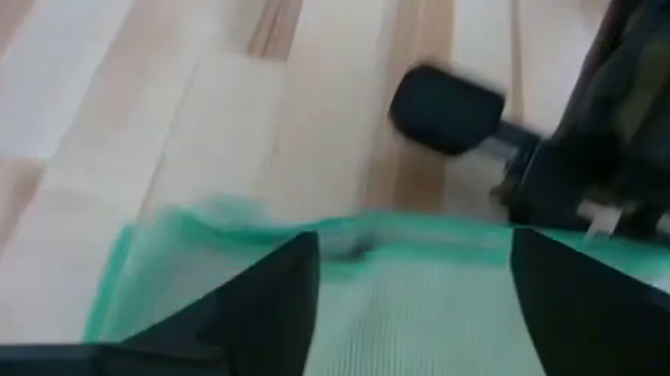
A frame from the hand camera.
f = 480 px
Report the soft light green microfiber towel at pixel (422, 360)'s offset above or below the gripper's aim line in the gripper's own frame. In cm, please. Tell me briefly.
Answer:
It's 8.4 centimeters down.
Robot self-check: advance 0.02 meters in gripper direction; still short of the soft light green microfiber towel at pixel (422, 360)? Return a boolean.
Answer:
True
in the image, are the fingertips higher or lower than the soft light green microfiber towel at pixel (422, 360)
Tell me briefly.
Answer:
In the image, the fingertips appear higher than the soft light green microfiber towel at pixel (422, 360).
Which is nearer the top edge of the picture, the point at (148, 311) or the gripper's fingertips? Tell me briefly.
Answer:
The gripper's fingertips are nearer the top of the picture than the point at (148, 311).
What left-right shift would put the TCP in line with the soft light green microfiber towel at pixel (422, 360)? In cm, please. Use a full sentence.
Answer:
I need to move sideways to line up with the soft light green microfiber towel at pixel (422, 360), and the move is 1.1 centimeters to the right.
